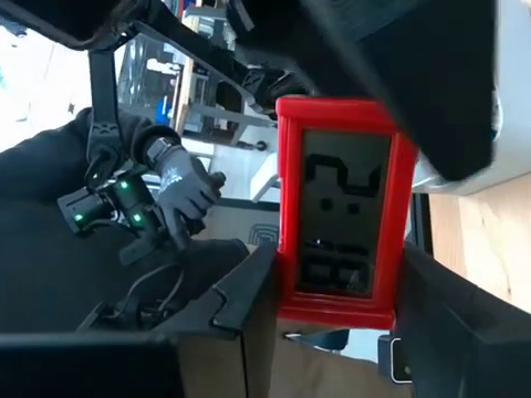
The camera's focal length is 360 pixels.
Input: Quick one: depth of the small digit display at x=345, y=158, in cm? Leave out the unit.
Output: 8.3
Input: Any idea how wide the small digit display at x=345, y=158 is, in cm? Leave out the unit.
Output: 1.9
